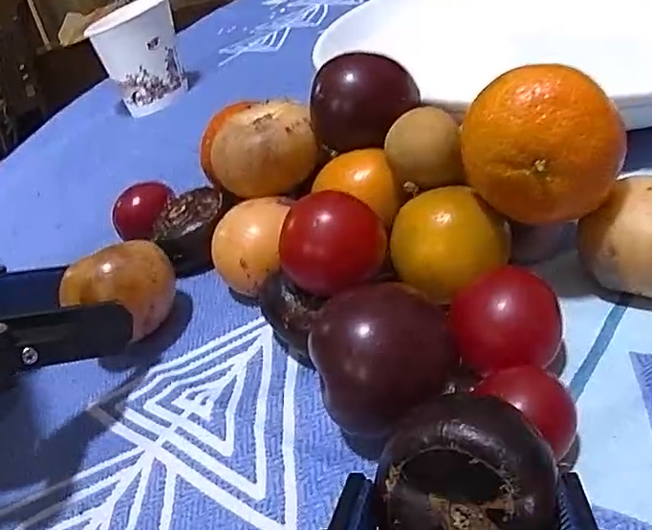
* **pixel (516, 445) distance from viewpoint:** 10.0 centimeters
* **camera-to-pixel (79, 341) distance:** 18.4 centimeters
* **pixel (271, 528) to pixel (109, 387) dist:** 9.8 centimeters
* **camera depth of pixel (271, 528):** 14.6 centimeters
